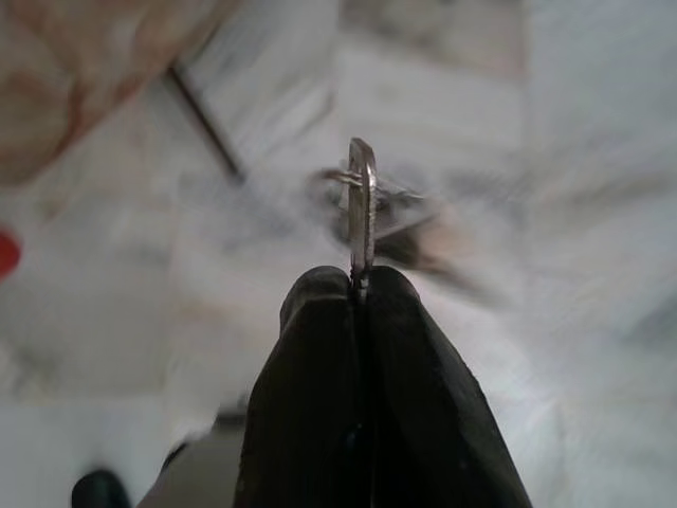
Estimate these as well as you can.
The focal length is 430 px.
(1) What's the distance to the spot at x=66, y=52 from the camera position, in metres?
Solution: 0.348 m
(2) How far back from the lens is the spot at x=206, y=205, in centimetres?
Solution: 67.5 cm
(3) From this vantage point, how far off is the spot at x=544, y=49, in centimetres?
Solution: 84.1 cm
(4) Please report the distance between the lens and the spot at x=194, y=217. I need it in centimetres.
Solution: 67.4 cm
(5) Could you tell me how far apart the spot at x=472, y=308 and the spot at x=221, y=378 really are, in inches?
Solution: 15.7 in
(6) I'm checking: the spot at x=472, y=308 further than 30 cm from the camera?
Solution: yes
